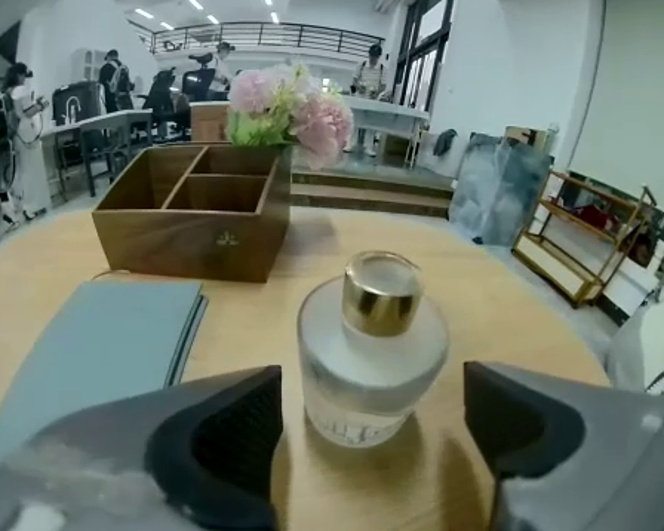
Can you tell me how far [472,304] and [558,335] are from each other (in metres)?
0.120

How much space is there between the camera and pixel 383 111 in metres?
2.468

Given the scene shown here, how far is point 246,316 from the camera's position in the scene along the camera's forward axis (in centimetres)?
20.1

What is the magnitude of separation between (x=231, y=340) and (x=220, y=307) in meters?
0.040

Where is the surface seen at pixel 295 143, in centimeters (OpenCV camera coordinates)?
(-4.4, -13.6, 23.3)

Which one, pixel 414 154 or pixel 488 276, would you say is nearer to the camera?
pixel 488 276

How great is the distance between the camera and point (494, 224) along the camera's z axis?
1.458 metres

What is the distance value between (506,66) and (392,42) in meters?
4.665

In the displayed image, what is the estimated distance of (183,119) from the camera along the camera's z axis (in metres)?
2.349

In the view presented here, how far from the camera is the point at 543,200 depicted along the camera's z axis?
114.8cm

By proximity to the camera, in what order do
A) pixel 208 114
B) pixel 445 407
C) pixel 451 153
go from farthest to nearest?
pixel 451 153 → pixel 208 114 → pixel 445 407

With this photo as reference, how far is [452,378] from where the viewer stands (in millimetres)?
158

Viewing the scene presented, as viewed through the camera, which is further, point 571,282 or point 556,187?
point 556,187

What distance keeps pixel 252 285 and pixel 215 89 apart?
374.8 cm

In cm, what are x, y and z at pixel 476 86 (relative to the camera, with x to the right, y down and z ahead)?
(168.4, -219.6, 188.1)

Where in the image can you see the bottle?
[371,353]

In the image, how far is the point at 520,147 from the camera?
1.097 metres

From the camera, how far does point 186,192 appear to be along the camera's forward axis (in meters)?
0.226
